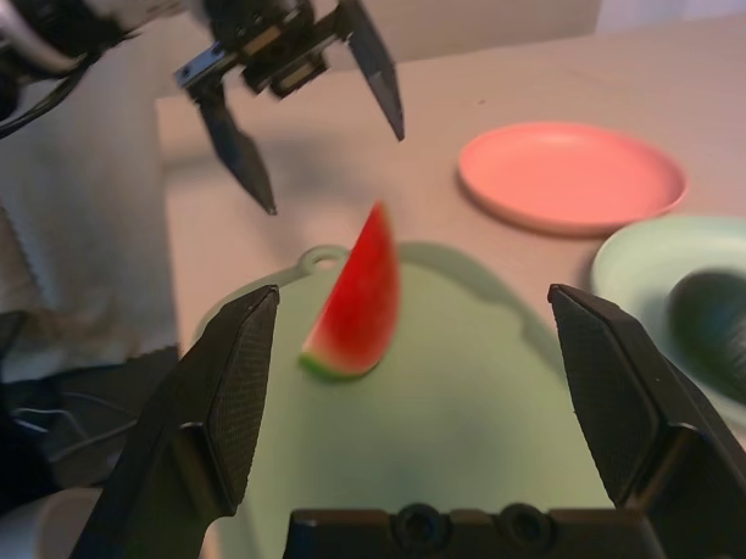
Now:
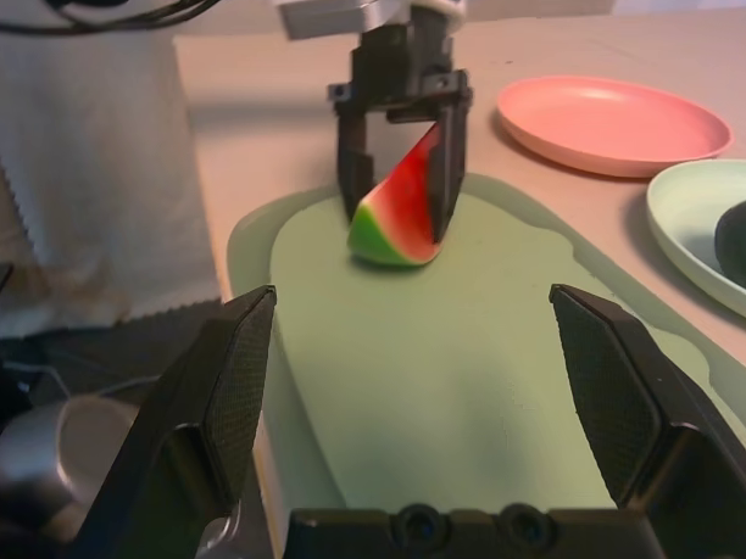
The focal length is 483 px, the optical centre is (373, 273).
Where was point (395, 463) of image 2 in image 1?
out of view
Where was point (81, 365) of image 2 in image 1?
[94, 404]
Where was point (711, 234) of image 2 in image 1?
[660, 299]
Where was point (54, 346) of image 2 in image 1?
[68, 386]
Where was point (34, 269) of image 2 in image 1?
[45, 314]
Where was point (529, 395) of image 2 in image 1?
[464, 493]
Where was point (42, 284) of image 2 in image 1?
[53, 327]
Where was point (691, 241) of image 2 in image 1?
[639, 310]
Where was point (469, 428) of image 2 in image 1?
hidden
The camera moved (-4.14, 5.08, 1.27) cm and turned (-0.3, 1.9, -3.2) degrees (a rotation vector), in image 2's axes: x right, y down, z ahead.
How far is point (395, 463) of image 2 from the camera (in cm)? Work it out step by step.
Match in image 1: out of view, so can't triangulate
Estimated depth ≈ 19.3 cm
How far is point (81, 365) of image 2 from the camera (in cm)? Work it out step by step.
Match in image 1: (94, 404)
Lens distortion: small
Without the rotation = (94, 404) rotated by (0.3, -1.9, 3.2) degrees = (66, 387)
Parallax in y = 387 − 365 = 22 px
Pixels from centre = 387 − 273 = 114 px
Depth = (focal length × move down − pixels from centre × move ahead) / parallax = (483 × 5.08 − 114 × 1.27) / 22 = (2453.64 − 144.78) / 22 = 2308.86 / 22 = 104.9 cm
